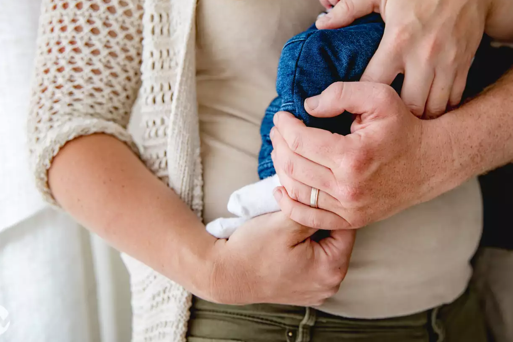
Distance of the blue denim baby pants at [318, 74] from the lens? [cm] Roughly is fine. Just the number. 48
